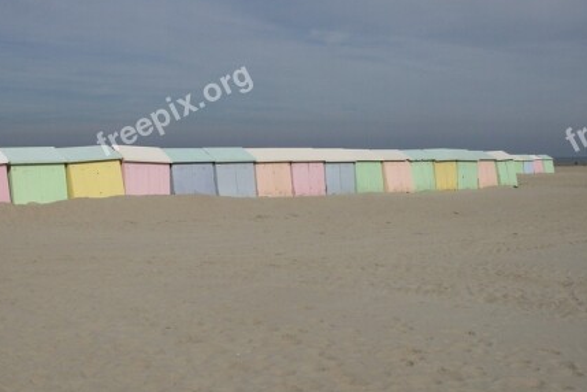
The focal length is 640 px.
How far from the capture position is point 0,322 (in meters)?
9.56

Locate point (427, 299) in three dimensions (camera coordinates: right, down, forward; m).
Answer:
(2.26, 1.76, 11.66)

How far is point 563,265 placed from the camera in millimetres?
14992

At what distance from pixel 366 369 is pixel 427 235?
11.8m

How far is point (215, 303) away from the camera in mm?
10995

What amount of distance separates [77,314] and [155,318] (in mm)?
1318

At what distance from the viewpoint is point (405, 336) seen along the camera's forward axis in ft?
30.9

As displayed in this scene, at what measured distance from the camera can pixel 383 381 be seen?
25.6ft

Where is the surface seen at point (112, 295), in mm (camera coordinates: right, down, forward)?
(-3279, 1802, 11463)

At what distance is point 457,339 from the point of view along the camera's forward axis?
9.39m

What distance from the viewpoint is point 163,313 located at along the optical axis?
34.1 ft

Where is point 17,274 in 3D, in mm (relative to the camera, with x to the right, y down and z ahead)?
(-5759, 1659, 12916)

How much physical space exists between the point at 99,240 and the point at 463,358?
465 inches

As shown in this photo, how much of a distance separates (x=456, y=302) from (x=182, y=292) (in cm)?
476

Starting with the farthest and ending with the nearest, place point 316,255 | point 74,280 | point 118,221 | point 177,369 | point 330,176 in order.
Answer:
1. point 330,176
2. point 118,221
3. point 316,255
4. point 74,280
5. point 177,369

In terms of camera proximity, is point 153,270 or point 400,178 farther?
point 400,178

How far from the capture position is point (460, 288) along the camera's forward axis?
12.6 meters

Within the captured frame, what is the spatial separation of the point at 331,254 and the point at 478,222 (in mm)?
8616

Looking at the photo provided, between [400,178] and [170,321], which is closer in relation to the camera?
[170,321]

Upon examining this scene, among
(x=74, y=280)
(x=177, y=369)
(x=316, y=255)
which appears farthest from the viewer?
(x=316, y=255)

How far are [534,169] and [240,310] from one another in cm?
6471

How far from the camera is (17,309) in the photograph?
10376 mm

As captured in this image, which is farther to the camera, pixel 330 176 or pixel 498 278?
pixel 330 176
